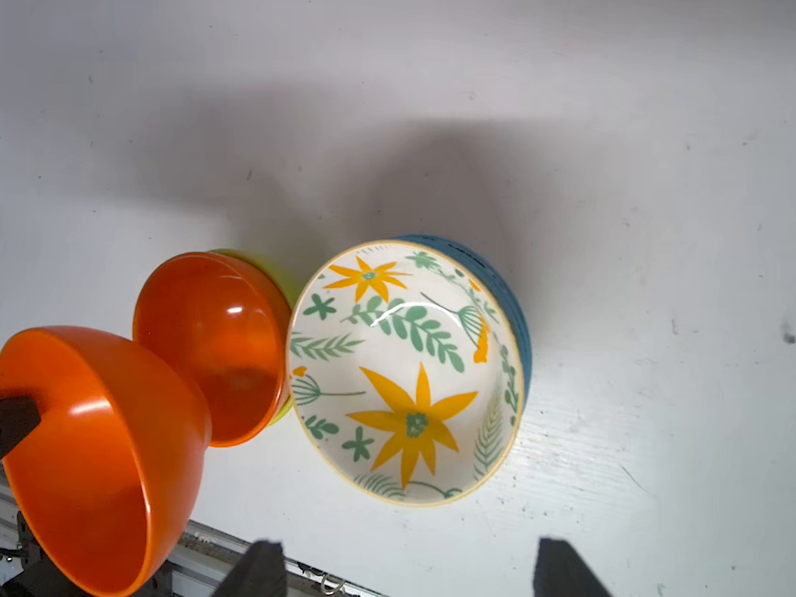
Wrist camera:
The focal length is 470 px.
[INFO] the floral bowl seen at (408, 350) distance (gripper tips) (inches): 7
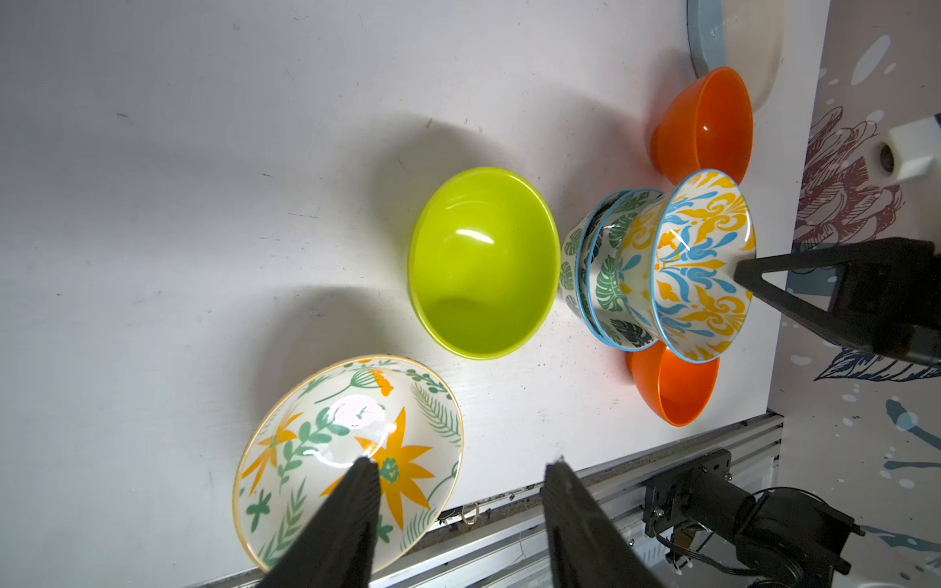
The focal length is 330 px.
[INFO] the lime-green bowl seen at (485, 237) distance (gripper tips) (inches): 7
